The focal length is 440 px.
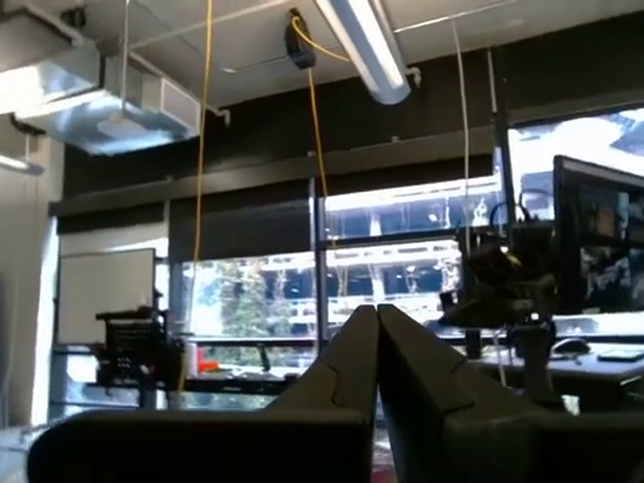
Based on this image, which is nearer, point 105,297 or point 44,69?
point 44,69

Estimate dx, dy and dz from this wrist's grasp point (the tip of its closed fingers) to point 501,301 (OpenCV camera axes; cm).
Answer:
(22.5, 5.9, 45.9)

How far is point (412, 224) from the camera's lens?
3.166 meters

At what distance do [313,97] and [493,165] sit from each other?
144.4 cm

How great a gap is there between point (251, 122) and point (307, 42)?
2.991ft

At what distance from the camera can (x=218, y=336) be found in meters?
3.557

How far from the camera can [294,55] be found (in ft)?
9.364

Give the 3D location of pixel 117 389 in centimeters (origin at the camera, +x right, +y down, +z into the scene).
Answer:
(-110.8, 80.5, 236.0)

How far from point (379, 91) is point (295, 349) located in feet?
6.417

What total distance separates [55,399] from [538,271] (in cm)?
425.4

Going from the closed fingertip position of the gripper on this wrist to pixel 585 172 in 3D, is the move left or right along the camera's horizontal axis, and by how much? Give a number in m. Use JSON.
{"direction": "right", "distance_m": 0.598}

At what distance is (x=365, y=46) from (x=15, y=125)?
3.345 metres

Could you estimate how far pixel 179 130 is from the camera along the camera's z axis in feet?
11.040

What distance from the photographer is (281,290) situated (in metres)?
3.445

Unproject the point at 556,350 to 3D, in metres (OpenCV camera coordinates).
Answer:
(0.672, 0.314, 1.220)

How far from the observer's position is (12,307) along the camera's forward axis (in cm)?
383.9

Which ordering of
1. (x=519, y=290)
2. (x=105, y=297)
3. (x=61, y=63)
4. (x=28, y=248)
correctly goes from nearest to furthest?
1. (x=519, y=290)
2. (x=61, y=63)
3. (x=105, y=297)
4. (x=28, y=248)

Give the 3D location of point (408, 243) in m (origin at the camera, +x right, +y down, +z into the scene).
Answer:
(0.636, 0.016, 3.174)

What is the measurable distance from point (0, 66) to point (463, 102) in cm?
298.3

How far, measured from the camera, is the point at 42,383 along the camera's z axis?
3.741 metres

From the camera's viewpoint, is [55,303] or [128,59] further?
[55,303]

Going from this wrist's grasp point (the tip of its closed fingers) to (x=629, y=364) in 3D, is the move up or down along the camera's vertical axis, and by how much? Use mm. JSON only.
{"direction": "down", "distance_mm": 279}

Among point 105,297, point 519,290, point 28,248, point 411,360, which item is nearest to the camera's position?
point 411,360

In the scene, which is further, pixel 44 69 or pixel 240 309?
pixel 240 309

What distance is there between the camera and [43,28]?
7.986 ft

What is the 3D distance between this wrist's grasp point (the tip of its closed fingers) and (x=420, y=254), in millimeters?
3122

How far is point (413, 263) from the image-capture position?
3156mm
